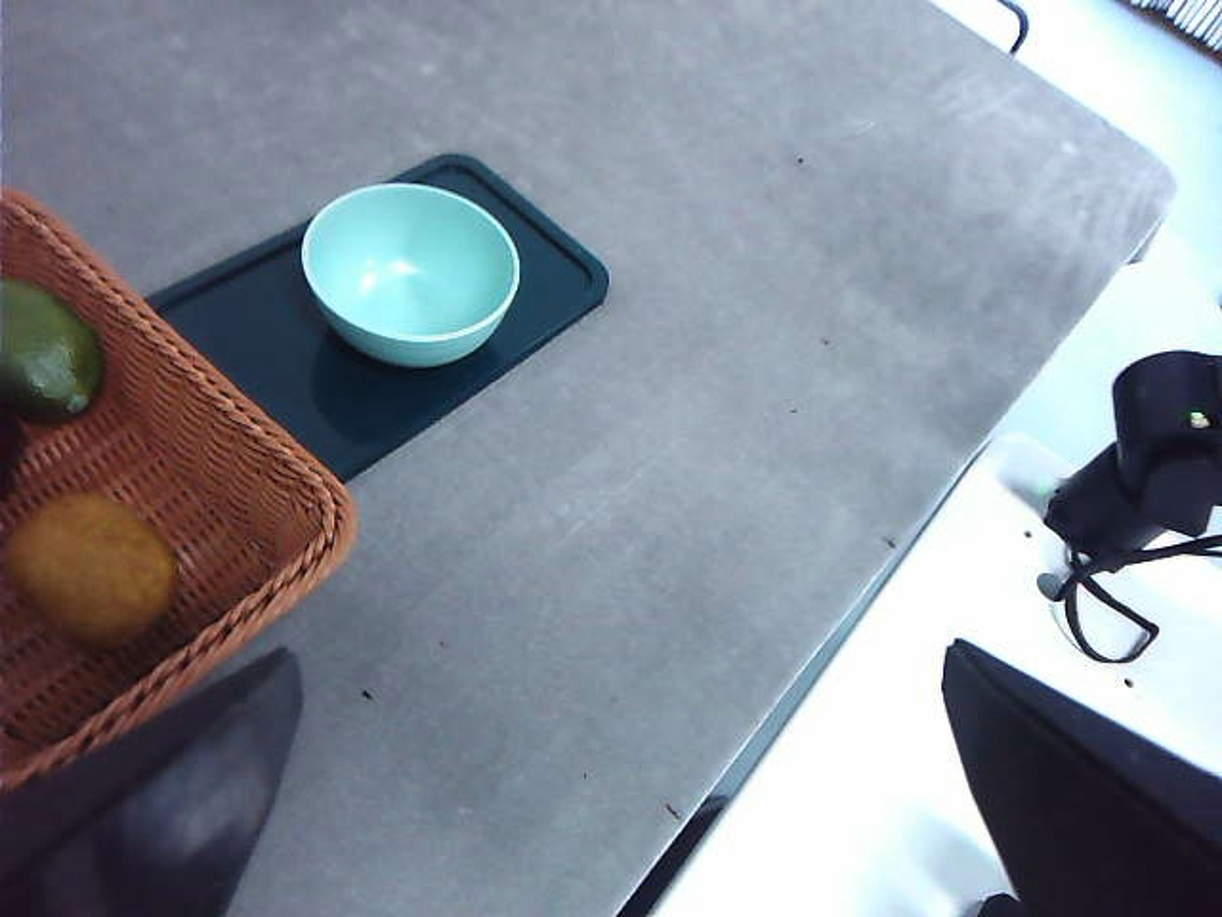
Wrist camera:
Edge to edge, the bowl spans 120 mm.
The width across the brown fruit located at (90, 564) works out to 67 mm.
The estimated depth of the bowl from the camera is 556 mm.
